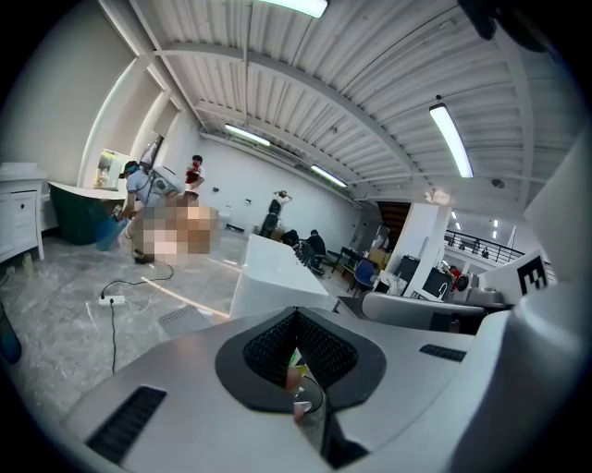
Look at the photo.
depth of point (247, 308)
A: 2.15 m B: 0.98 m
B: 0.98 m
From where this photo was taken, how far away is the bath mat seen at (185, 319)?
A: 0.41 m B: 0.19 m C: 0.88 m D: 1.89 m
C: 0.88 m
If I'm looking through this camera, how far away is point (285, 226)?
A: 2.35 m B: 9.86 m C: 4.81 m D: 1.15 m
C: 4.81 m
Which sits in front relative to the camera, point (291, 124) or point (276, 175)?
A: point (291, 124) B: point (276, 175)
A: point (291, 124)
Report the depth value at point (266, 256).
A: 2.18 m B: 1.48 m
A: 2.18 m
